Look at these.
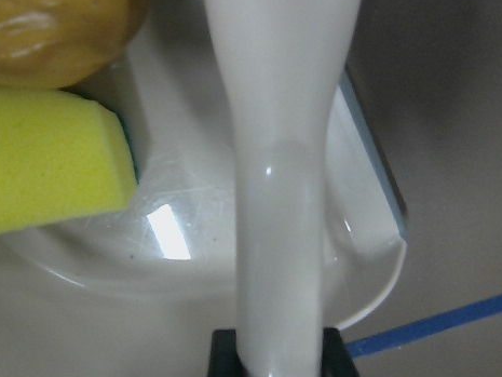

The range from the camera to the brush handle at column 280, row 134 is 123 millimeters.
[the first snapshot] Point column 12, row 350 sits 152 millimeters from the camera.
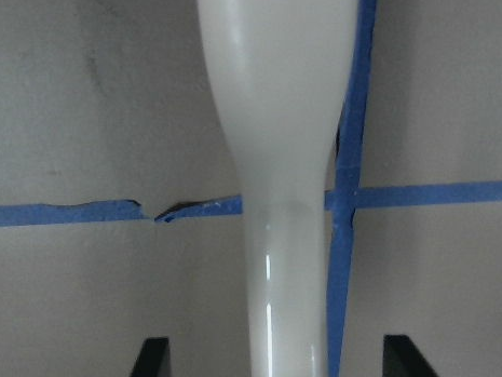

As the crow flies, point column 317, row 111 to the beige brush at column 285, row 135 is 10 millimeters.
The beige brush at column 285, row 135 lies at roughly 127 millimeters from the camera.
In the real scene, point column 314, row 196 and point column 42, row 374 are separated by 192 millimeters, point to point.
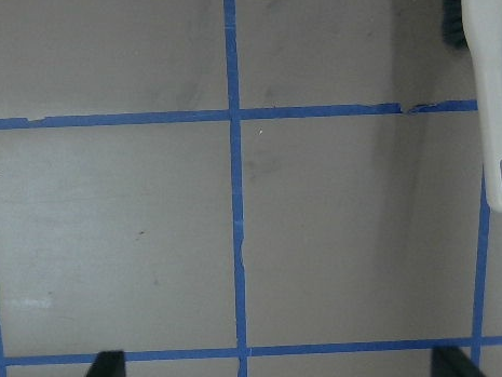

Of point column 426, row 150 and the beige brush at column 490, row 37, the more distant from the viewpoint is point column 426, row 150.
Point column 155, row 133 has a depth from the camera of 460 millimeters.
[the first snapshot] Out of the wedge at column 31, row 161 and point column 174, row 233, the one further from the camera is point column 174, row 233.
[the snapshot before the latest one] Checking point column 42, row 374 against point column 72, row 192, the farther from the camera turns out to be point column 42, row 374.
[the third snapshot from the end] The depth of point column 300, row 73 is 119 millimeters.
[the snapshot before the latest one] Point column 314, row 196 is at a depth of 136 millimeters.
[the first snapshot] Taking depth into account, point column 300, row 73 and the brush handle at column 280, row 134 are 15 millimeters apart.
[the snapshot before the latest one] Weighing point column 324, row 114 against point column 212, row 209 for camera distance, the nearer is point column 324, row 114.
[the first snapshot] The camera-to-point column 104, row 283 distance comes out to 217 millimeters.
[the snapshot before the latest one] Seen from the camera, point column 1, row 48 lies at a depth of 166 millimeters.
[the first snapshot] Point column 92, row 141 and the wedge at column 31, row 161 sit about 19 millimeters from each other.
